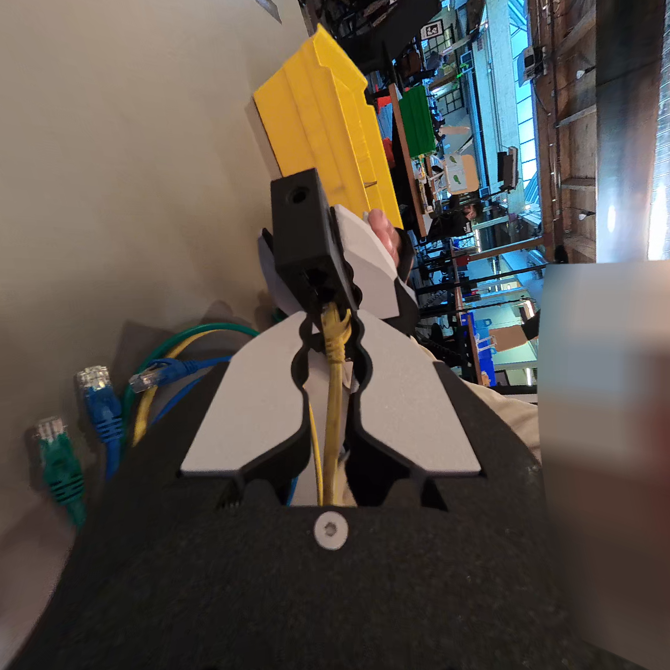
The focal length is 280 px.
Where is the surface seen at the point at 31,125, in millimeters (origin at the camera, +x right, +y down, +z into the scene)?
(-161, -111, 149)

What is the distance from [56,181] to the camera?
0.154m

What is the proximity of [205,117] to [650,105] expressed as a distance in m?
4.579

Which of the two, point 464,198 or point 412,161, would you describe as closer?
point 412,161

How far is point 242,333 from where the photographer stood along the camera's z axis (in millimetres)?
260

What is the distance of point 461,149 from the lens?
3352mm

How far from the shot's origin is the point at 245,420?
7.4cm

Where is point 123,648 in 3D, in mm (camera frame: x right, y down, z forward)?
(-28, 42, 37)

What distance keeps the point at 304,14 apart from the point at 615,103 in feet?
10.453

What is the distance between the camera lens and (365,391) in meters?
0.082

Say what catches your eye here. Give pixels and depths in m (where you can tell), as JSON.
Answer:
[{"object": "yellow ethernet cord", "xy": [333, 398]}, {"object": "pale table", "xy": [109, 181], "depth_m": 0.179}, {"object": "yellow bin", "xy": [319, 119], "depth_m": 0.317}]

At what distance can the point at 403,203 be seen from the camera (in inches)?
66.76

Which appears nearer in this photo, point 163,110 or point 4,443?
point 4,443

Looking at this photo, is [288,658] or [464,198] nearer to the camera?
[288,658]

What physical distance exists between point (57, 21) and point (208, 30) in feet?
0.574

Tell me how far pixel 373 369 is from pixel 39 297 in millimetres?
170

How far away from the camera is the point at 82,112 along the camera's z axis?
0.171m

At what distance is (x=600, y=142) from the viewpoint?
10.094 ft
